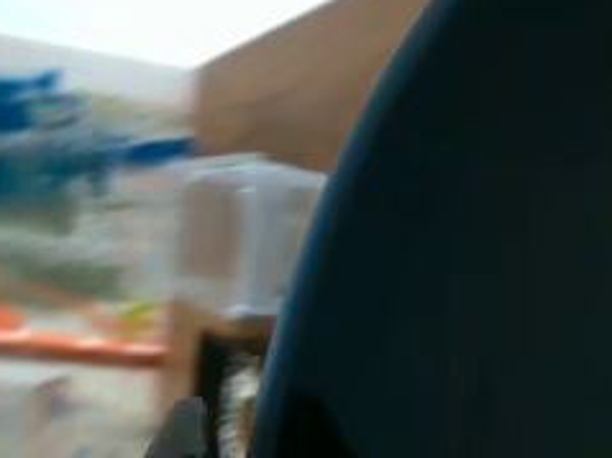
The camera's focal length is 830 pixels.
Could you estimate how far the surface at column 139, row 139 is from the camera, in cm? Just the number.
119.9
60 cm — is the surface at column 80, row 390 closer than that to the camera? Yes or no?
No
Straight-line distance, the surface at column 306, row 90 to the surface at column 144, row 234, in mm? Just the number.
474
